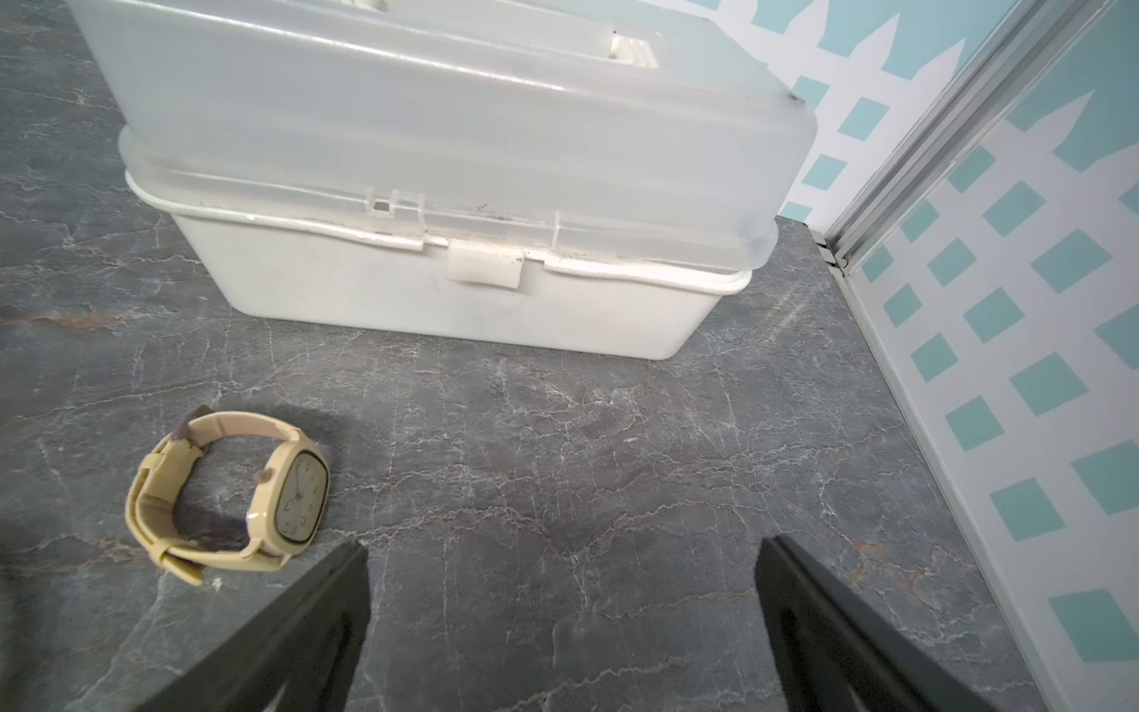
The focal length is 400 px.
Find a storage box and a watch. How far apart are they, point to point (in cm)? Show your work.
Storage box: pixel (476, 169), depth ≈ 15.7 cm
Watch: pixel (290, 493), depth ≈ 13.9 cm
Offset across the image ≈ 12.8 cm
Depth offset = 15.7 - 13.9 = 1.8 cm
Total distance = sqrt(offset across the image^2 + depth offset^2) = sqrt(12.8^2 + 1.8^2) = 12.9 cm
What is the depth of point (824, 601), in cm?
7.4
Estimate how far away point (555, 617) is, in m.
0.156
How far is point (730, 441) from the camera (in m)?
0.229
